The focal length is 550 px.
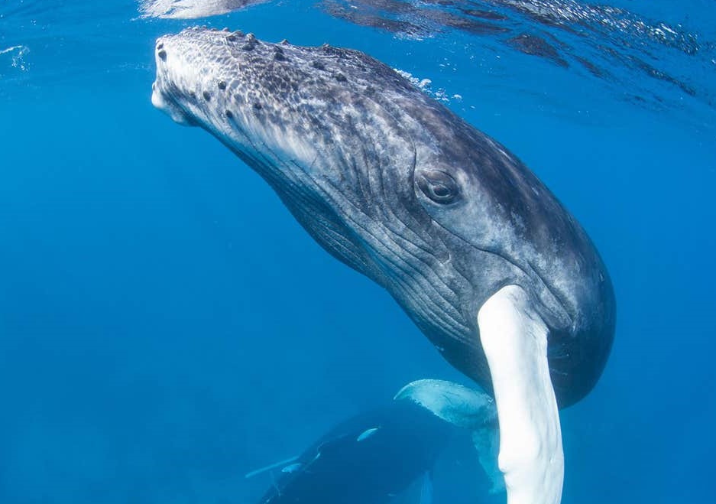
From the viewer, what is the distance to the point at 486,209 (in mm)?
3976

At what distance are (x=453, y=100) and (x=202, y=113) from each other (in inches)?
1363

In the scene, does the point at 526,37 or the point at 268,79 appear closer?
the point at 268,79

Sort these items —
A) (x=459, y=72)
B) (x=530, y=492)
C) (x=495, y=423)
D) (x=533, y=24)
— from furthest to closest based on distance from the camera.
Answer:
(x=459, y=72), (x=533, y=24), (x=495, y=423), (x=530, y=492)

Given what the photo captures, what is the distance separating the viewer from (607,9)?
1320 cm

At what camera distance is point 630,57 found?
56.0 feet

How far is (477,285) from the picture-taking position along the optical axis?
165 inches

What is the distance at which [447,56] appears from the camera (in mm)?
23522

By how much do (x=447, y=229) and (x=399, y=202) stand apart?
408 millimetres

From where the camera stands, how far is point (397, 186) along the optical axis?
3894 millimetres

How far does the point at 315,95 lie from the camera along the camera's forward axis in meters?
3.71

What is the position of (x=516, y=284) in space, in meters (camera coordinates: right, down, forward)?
(1.20, 0.25, 4.17)

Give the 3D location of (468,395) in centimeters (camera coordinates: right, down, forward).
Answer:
(272, 353, 1367)

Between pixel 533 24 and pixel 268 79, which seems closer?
pixel 268 79

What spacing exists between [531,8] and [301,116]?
1297 centimetres

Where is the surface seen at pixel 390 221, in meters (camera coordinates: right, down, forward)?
(0.24, -0.22, 4.07)

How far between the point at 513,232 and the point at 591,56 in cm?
1679

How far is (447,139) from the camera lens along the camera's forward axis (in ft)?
12.9

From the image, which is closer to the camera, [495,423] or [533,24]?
[495,423]

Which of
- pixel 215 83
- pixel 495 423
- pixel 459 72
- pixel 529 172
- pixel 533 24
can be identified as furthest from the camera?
pixel 459 72

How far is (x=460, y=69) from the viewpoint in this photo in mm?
26683

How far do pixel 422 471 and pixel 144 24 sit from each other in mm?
20184

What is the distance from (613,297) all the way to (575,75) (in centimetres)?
1953
